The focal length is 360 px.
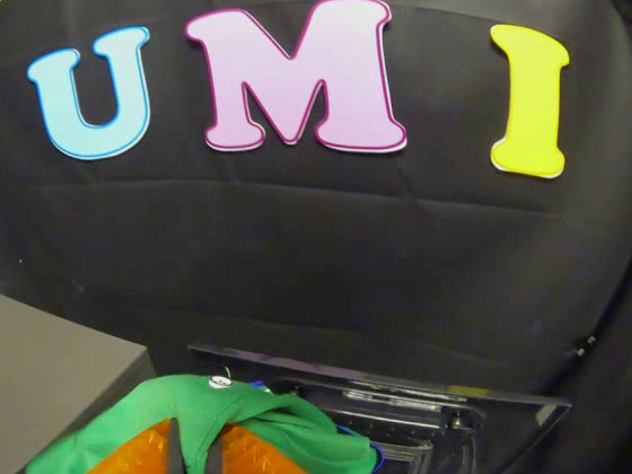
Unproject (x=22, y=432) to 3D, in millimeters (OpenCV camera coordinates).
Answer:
(-214, 181, 172)

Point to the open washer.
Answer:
(427, 441)

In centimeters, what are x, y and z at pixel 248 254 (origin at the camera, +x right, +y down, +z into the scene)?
(-13.8, 4.1, 74.4)

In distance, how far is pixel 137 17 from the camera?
0.518 meters

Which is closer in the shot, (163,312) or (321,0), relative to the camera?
(321,0)

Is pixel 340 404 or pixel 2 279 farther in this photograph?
pixel 2 279

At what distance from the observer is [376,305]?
2.507ft

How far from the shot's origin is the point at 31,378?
0.231 metres

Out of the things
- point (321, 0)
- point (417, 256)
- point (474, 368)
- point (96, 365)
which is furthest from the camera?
point (474, 368)

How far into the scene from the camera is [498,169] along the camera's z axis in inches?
23.96

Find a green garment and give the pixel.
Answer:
[308, 436]

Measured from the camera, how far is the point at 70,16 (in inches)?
19.78

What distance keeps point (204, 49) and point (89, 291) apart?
0.774 m

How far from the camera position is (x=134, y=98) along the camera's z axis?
0.601 meters

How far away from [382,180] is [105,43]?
62.1 cm

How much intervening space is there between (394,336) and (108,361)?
654 millimetres

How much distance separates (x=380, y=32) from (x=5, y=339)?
2.447ft

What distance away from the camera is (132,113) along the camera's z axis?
61.6 cm

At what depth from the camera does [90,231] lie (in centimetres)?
75.2
